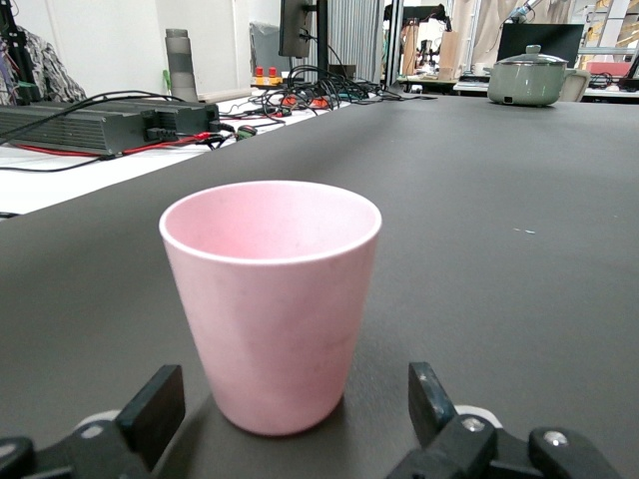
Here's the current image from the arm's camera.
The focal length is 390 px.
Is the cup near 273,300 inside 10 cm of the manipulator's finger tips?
Yes
